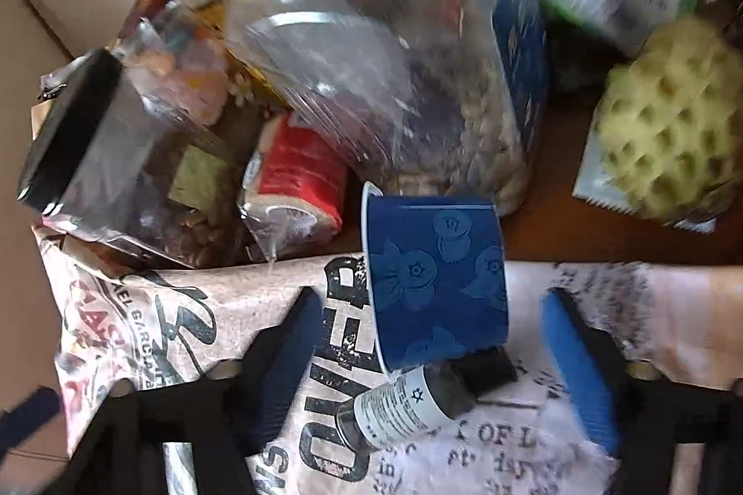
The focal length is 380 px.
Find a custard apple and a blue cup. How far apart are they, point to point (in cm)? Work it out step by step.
Custard apple: at (674, 113), depth ≈ 12.2 cm
Blue cup: at (435, 257), depth ≈ 11.0 cm
Difference across the image ≈ 10.7 cm
Depth difference = 12.2 - 11.0 = 1.2 cm
Straight-line distance = √(difference across the image² + depth difference²) = √(10.7² + 1.2²) = 10.8 cm
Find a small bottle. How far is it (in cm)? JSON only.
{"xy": [428, 396], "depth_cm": 12.4}
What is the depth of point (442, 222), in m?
0.112
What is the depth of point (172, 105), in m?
0.160
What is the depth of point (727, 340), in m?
0.116
